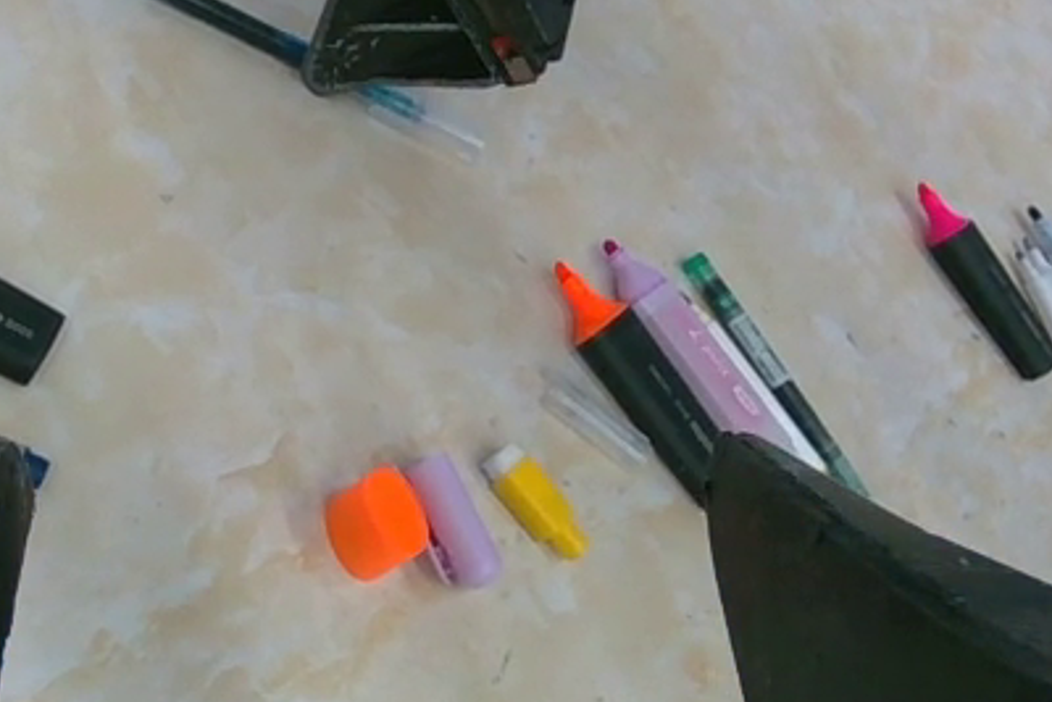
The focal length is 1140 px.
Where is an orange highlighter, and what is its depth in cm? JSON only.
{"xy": [616, 348], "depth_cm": 39.3}
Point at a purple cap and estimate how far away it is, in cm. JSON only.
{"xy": [461, 550], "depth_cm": 33.0}
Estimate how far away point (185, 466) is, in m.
0.327
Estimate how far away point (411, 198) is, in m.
0.403
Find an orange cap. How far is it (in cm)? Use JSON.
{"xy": [377, 519], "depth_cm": 31.3}
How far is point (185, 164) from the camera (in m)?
0.370
